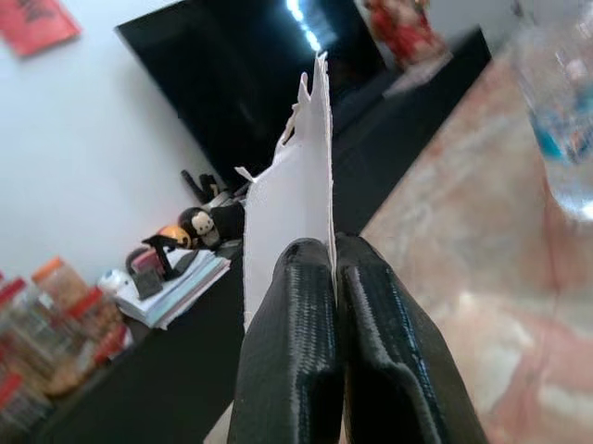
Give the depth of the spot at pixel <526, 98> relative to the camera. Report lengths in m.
0.209m

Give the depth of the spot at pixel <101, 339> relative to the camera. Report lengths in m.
0.941m

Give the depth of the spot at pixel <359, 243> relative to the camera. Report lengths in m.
0.089m

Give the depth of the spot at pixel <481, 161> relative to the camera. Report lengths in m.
0.360m

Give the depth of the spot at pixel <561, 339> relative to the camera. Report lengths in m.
0.175m

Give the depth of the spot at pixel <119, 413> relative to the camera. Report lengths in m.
0.826m

